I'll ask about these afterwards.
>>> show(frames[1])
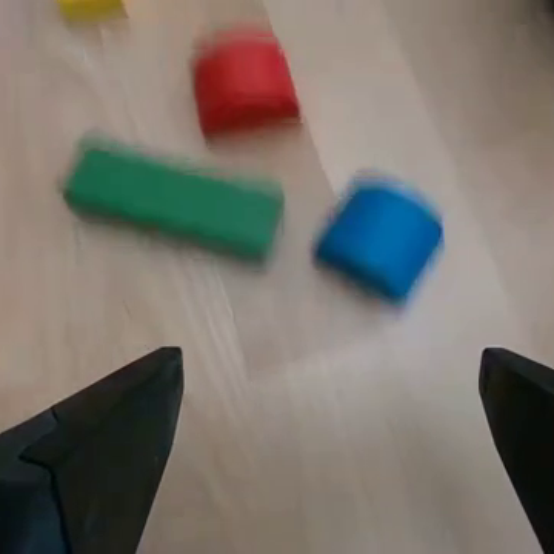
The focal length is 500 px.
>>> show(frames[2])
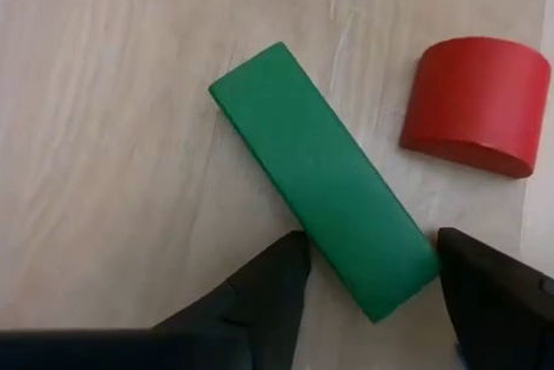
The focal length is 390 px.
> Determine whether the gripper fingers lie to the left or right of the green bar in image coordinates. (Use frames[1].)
right
